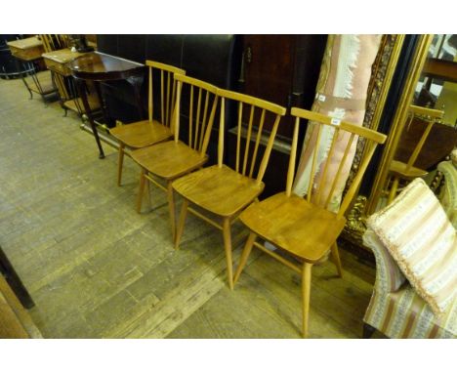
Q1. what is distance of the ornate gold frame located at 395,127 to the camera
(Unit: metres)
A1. About 1.48m.

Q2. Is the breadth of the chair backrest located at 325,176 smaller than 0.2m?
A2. No.

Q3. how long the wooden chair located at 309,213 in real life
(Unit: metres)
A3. About 0.82m.

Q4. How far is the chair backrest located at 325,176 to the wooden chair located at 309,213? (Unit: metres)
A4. About 0.16m.

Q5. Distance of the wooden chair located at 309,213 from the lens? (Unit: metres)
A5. About 1.51m.

